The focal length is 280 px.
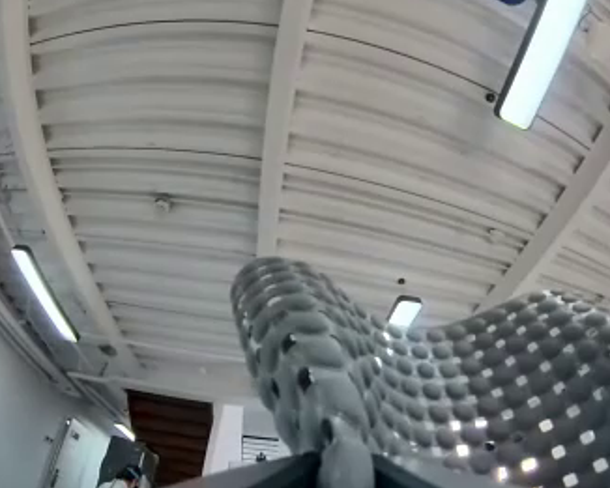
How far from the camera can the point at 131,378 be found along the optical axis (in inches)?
121.41

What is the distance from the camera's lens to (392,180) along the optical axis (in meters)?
1.69

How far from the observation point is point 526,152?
1.45 meters

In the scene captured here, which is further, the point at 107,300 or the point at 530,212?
the point at 107,300

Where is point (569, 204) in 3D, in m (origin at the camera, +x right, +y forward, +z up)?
(1.696, 1.424, 0.367)

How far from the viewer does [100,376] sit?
3000 millimetres

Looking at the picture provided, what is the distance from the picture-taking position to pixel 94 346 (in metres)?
2.82

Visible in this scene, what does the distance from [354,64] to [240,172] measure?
0.87m

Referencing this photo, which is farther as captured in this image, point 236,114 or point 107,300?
point 107,300

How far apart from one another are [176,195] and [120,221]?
552mm

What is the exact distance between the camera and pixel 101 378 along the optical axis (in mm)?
2969

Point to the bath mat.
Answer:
(498, 380)

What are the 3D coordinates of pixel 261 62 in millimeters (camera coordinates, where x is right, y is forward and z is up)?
(-238, 1409, 935)

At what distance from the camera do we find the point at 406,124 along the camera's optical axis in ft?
4.94

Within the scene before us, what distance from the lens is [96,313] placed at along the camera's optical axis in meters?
2.38

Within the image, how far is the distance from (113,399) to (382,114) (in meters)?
4.83

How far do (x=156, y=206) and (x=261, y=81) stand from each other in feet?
3.42
